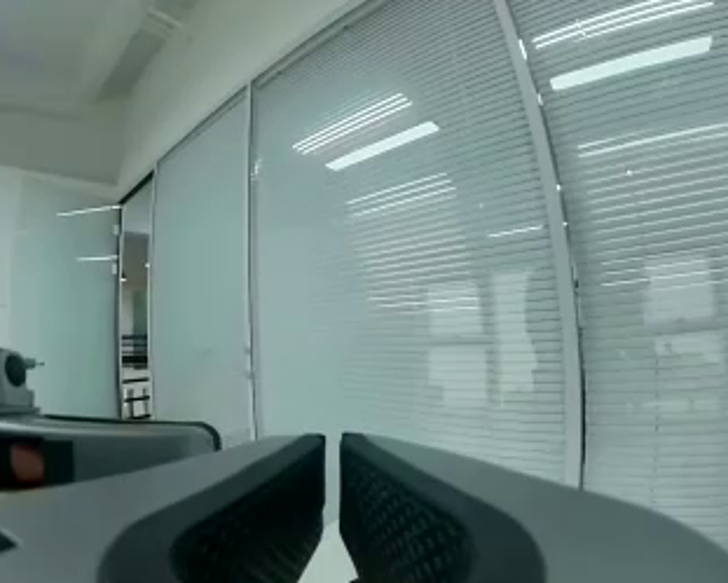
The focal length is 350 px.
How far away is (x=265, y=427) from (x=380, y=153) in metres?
1.027

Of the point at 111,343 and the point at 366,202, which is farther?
the point at 111,343

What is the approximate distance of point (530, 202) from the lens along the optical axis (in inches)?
29.21

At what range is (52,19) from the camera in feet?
5.414

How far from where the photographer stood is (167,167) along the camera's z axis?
190.0cm

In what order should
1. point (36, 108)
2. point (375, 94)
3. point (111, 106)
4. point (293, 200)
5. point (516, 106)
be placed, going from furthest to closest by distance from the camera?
point (111, 106)
point (36, 108)
point (293, 200)
point (375, 94)
point (516, 106)

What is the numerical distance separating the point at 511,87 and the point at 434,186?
31.4 centimetres

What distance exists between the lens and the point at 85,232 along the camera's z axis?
234.7 centimetres

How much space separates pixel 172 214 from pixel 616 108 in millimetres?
2013

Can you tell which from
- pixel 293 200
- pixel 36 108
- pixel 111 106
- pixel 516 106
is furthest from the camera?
pixel 111 106

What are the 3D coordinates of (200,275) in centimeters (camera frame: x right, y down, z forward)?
(-76.2, -7.1, 154.7)

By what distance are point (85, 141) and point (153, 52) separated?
0.977 meters

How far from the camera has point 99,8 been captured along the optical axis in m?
1.723

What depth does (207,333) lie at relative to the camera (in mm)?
1486

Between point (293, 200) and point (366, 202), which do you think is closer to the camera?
point (366, 202)

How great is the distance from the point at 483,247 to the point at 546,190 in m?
0.191

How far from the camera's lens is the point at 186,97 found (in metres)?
1.808

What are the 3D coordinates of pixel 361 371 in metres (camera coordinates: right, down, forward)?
(-0.006, 0.229, 1.006)

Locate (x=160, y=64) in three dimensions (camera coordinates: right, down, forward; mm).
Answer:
(-1585, -1768, 2201)

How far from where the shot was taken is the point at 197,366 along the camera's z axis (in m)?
1.526

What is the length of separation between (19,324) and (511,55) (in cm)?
319.6

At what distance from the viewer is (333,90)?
1109 mm
